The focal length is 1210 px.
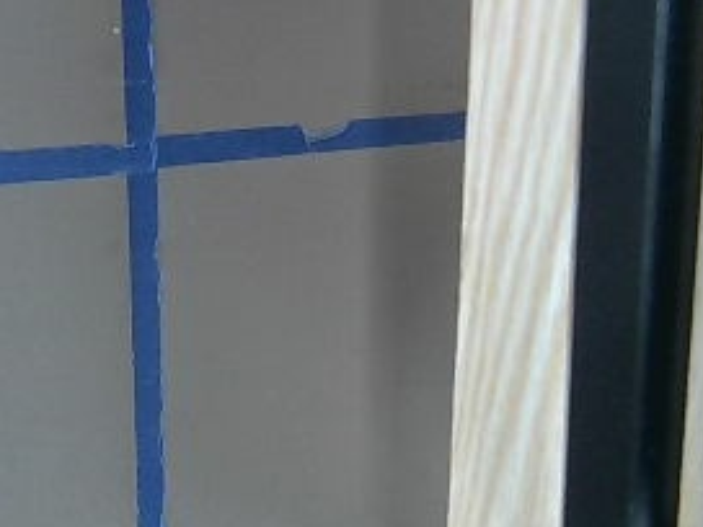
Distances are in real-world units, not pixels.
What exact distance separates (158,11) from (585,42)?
0.238 metres

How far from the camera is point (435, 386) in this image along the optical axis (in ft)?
1.419

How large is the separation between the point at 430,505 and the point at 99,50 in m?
0.207

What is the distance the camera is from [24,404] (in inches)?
14.33

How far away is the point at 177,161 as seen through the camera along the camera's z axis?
1.199 feet

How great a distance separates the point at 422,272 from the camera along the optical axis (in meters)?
0.417

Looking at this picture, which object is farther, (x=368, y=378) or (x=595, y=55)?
(x=368, y=378)

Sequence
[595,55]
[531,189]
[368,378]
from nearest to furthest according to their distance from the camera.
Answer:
[595,55] → [531,189] → [368,378]

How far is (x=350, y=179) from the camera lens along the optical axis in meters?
0.395

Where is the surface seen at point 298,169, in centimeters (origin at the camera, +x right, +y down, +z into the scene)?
(-1.7, -3.0, 38.5)

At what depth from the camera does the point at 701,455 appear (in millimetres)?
165

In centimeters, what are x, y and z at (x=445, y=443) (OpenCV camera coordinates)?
(3.4, 6.5, 44.2)

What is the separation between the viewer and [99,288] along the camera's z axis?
1.198 feet

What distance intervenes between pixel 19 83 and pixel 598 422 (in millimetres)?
243

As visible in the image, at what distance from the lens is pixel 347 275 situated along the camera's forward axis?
40.4 centimetres

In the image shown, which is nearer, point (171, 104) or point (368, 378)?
point (171, 104)

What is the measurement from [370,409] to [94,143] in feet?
0.455

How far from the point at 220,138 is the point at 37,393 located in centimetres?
9.7

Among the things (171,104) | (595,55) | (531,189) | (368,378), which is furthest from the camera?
(368,378)

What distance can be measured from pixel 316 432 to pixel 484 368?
200 millimetres

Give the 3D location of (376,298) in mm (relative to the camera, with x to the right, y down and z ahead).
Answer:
(8, 12, 412)

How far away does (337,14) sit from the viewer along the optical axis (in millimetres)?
377
